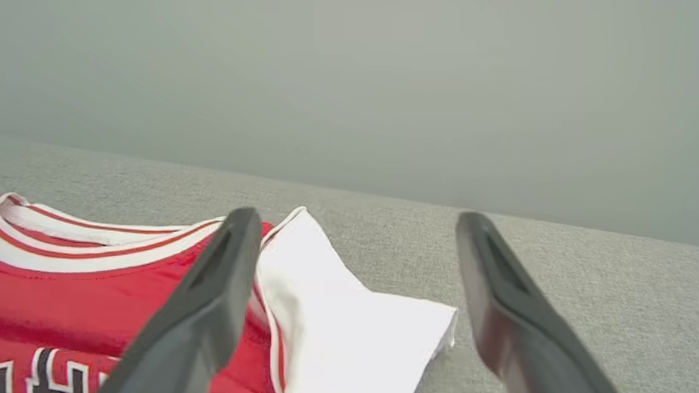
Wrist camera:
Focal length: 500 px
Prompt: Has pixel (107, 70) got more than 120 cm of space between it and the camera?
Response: No.

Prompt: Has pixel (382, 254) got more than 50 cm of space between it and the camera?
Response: No.

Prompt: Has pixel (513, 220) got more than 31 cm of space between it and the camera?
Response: Yes.

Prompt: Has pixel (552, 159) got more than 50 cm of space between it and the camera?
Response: Yes.

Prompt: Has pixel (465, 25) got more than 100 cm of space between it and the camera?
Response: No.

